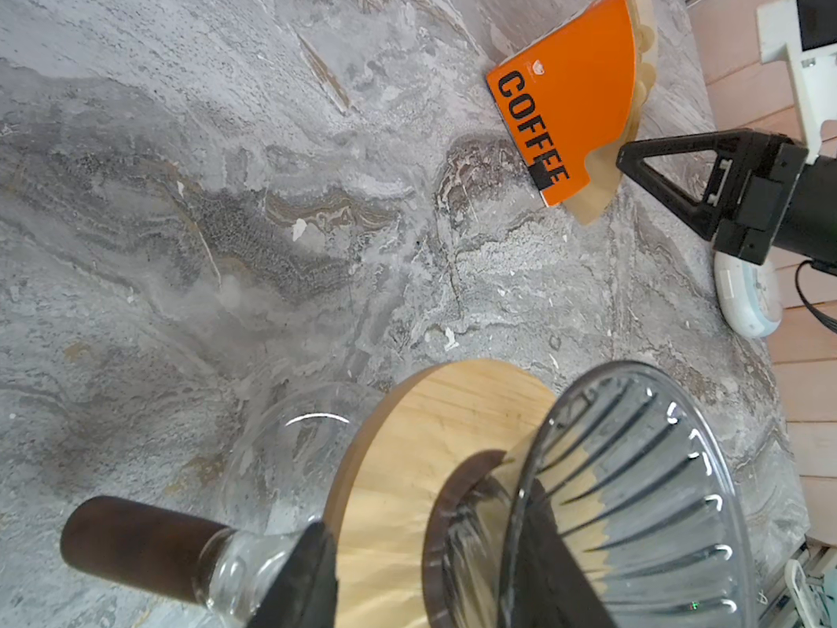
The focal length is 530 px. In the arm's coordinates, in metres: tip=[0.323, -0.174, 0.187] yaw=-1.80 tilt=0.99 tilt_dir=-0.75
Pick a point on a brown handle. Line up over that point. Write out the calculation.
Brown handle: at (140, 545)
Going straight down, the gripper lands at: (169, 491)
Error right in the picture ≈ -0.023 m
Error up in the picture ≈ -0.010 m
Picture right, in the arm's axes = (cos(yaw), sin(yaw)) = (cos(-1.80), sin(-1.80)) = (-0.227, -0.974)
Picture up, in the arm's axes = (-sin(yaw), cos(yaw)) = (0.974, -0.227)
Move = error right × picture right + error up × picture up = -0.023 × (-0.227, -0.974) + (-0.010) × (0.974, -0.227) = (-0.005, 0.025) m
Goal = tip + move = (0.323, -0.174) + (-0.005, 0.025) = (0.318, -0.149) m
Length of the move = √((-0.005)² + 0.025²) = 0.025 m
Lined up before the move (within 0.02 m)? 0.025 ≥ 0.02, so no
